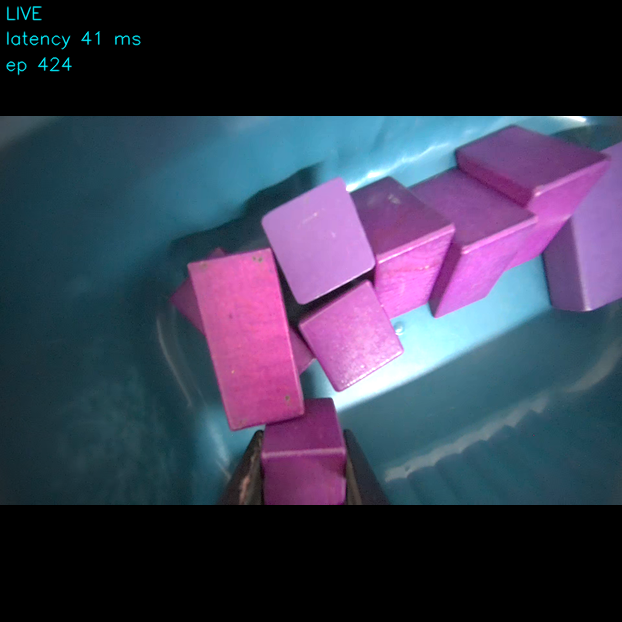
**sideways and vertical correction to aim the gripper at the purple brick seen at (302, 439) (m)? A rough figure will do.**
For the TCP to aim directly at the purple brick seen at (302, 439), the required in-plane correction is 0.00 metres to the left and 0.02 metres up.

